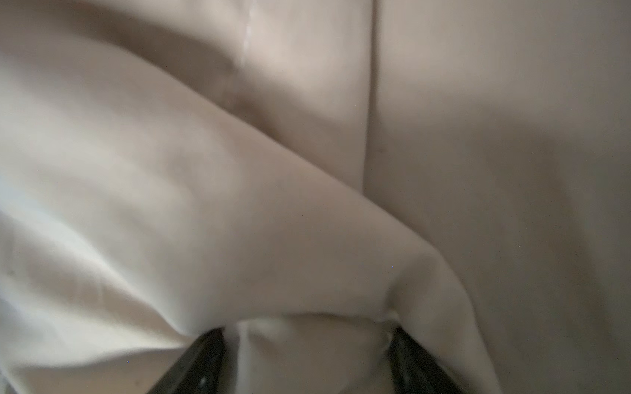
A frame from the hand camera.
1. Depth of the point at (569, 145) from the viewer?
0.067 m.
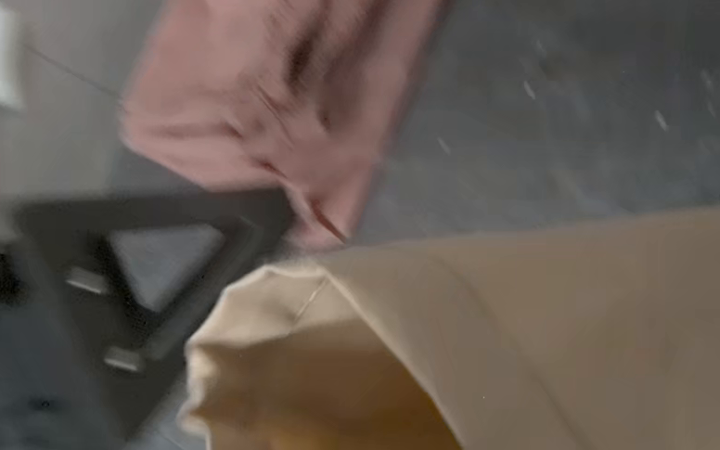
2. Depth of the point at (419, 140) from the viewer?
0.452 m.
